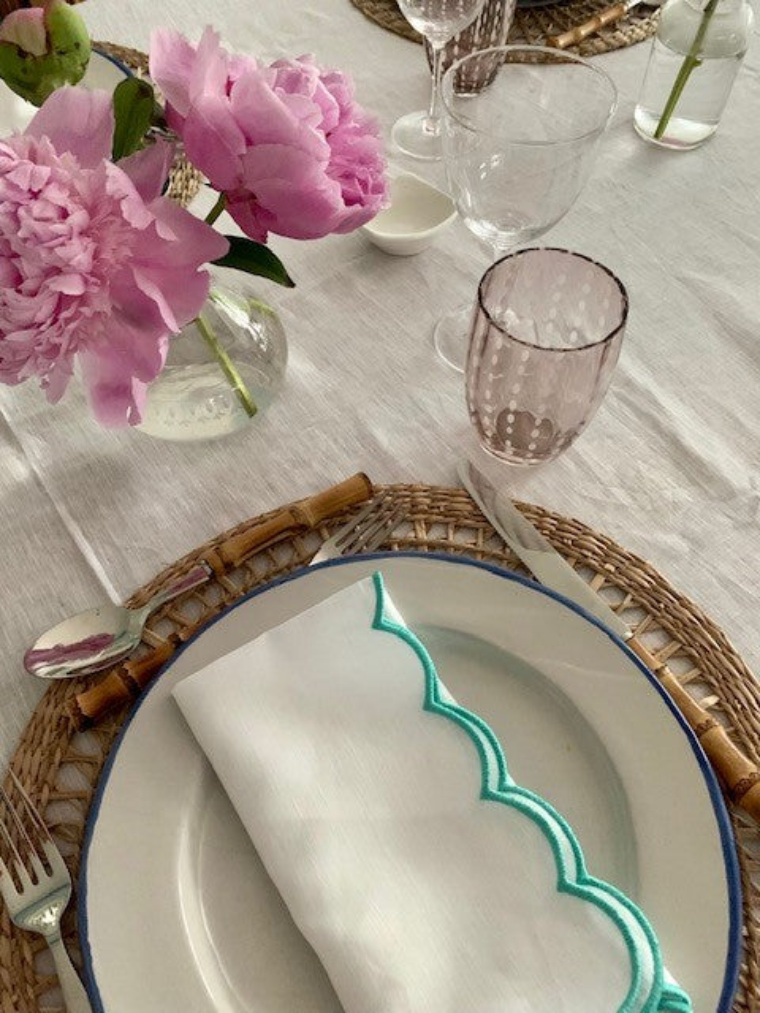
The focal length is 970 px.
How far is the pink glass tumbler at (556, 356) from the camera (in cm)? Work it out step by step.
Opposite edges: (546, 246), (546, 463)
True span ~ 12.7 cm
Span in pixels = 463 - 246 = 217 px
Depth = focal length * true span / span in pixels = 970 * 12.7 / 217 = 56.8 cm
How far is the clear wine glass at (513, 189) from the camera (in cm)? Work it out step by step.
Opposite edges: (473, 53), (462, 371)
True span ~ 21.0 cm
Span in pixels = sqrt((473 - 462)**2 + (371 - 53)**2) = 318 px
Depth = focal length * true span / span in pixels = 970 * 21.0 / 318 = 64.1 cm
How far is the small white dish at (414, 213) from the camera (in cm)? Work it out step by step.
Opposite edges: (430, 183), (391, 255)
True span ~ 6.2 cm
Span in pixels = sqrt((430 - 391)**2 + (255 - 183)**2) = 82 px
Depth = focal length * true span / span in pixels = 970 * 6.2 / 82 = 73.3 cm
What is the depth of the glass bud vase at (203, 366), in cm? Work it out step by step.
Opposite edges: (248, 291), (175, 442)
True span ~ 10.4 cm
Span in pixels = sqrt((248 - 175)**2 + (442 - 291)**2) = 168 px
Depth = focal length * true span / span in pixels = 970 * 10.4 / 168 = 60.0 cm
